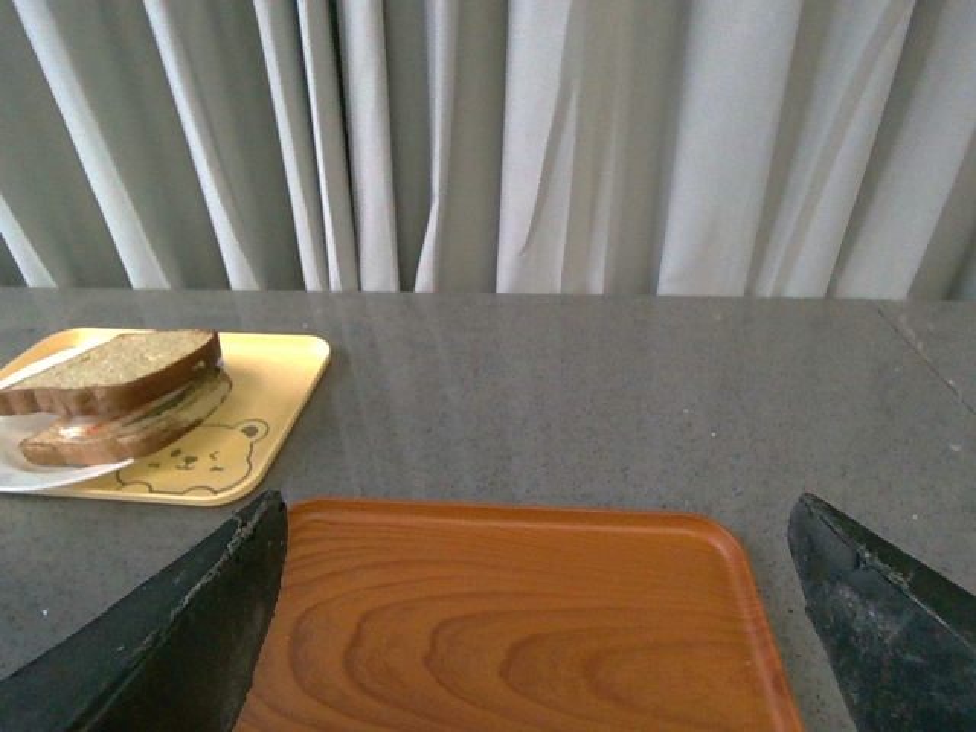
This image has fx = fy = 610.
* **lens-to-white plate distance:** 45.9 centimeters
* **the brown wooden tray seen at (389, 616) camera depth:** 35.1 centimeters
